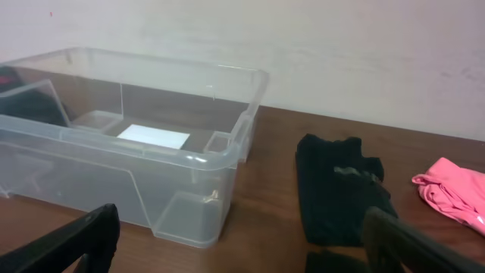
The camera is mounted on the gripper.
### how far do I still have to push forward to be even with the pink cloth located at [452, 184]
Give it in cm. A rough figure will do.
21

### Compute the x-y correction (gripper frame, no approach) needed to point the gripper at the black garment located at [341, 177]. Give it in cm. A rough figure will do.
right 14 and down 12

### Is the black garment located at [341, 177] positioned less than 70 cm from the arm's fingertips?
yes

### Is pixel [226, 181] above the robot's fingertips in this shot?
yes

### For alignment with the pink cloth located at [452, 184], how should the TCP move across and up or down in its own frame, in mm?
right 293 and down 132

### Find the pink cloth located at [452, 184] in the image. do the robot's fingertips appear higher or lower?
lower

